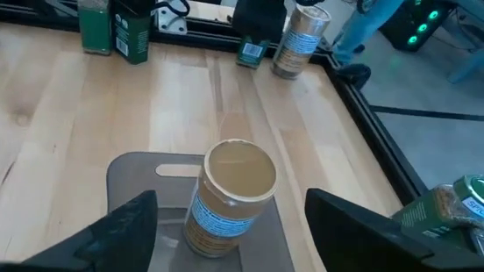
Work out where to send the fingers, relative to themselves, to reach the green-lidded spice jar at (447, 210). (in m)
0.232 to the right, then 0.091 down, then 0.149 forward

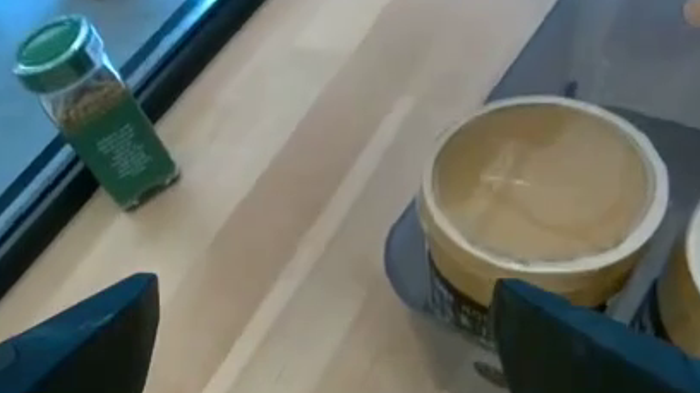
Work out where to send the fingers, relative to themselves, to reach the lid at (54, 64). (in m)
0.112 to the left, then 0.031 up, then 0.165 forward

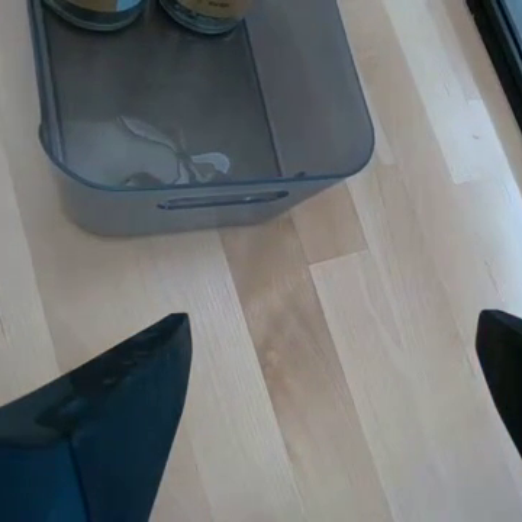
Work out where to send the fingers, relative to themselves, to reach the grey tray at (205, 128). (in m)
0.057 to the left, then 0.031 up, then 0.188 forward

